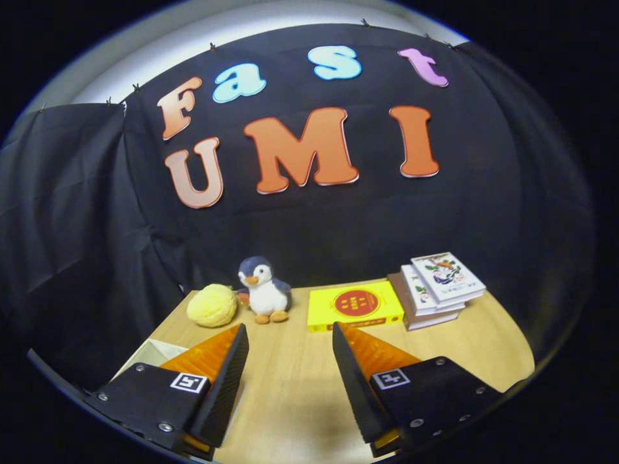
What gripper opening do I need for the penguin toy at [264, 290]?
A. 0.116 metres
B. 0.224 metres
A. 0.116 metres
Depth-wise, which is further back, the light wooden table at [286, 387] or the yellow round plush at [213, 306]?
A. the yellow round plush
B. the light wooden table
A. the yellow round plush
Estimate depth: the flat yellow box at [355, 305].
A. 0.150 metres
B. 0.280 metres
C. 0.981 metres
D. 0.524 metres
D. 0.524 metres
